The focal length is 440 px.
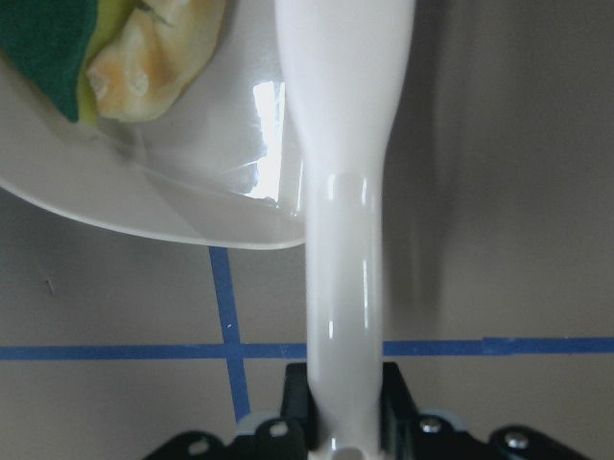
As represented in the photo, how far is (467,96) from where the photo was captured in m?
0.195

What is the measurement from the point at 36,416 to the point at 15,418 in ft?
0.054

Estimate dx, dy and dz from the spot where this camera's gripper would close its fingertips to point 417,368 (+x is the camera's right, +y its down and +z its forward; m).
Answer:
(0.047, 0.018, 0.085)

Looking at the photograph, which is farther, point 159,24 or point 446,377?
point 446,377

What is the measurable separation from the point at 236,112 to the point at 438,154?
95 millimetres

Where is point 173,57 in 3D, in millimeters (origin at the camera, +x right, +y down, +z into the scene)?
(-58, -71, 185)

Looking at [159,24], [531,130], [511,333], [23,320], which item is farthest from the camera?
[23,320]

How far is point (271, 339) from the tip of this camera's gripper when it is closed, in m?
0.096

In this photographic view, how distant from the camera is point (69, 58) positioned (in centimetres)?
18.3

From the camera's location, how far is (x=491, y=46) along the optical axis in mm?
187

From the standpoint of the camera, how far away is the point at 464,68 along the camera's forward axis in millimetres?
191

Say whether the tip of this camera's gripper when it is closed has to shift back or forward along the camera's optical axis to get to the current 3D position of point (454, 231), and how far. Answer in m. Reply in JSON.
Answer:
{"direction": "forward", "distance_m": 0.058}

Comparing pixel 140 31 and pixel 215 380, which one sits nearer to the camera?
pixel 140 31

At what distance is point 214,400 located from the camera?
0.267 m

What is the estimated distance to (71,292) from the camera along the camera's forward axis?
9.89 inches

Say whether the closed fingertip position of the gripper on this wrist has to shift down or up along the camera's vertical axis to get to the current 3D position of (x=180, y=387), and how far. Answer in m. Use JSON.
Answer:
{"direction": "down", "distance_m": 0.037}

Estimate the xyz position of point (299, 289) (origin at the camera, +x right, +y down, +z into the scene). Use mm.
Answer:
(-7, 34, 237)

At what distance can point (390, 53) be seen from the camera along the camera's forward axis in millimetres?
131

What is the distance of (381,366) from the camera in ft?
0.470

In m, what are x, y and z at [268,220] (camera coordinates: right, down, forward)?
(-0.022, -0.003, 0.219)

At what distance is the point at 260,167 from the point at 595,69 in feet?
0.498

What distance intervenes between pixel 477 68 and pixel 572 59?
0.039 m

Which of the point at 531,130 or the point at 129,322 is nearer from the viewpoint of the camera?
the point at 531,130

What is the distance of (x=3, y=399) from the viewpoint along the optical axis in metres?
0.285

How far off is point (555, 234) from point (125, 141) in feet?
0.700

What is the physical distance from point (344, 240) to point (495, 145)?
0.107 metres

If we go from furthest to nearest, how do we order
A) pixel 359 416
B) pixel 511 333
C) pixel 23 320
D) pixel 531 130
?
1. pixel 23 320
2. pixel 511 333
3. pixel 531 130
4. pixel 359 416
